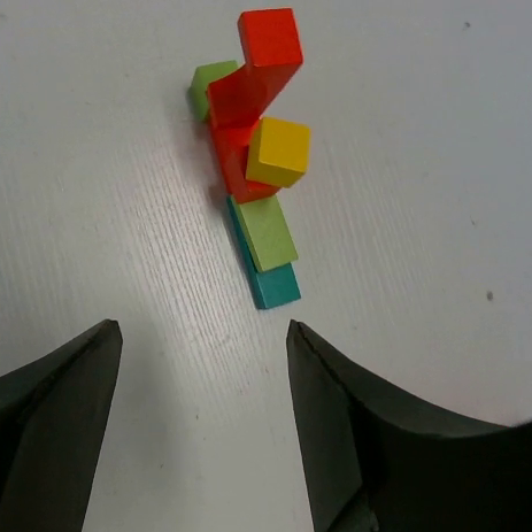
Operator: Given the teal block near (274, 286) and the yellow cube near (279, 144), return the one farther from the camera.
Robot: teal block
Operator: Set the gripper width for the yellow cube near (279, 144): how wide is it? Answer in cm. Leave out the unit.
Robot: 2.9
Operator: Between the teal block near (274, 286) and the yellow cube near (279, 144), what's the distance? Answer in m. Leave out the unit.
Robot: 0.092
